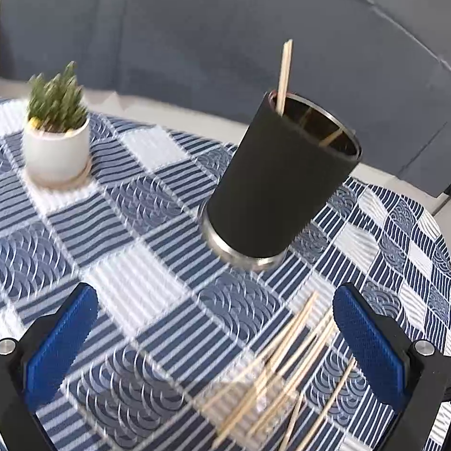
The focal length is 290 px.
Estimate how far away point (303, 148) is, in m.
0.215
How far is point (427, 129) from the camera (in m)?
0.534
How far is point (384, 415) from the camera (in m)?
0.226
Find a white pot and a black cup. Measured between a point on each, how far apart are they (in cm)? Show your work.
White pot: at (57, 160), depth ~ 25.6 cm
Black cup: at (279, 178), depth ~ 23.9 cm
Difference across the image ~ 21.0 cm
Depth difference = 25.6 - 23.9 = 1.7 cm
Total distance = sqrt(difference across the image**2 + depth difference**2) = sqrt(21.0**2 + 1.7**2) = 21.1 cm
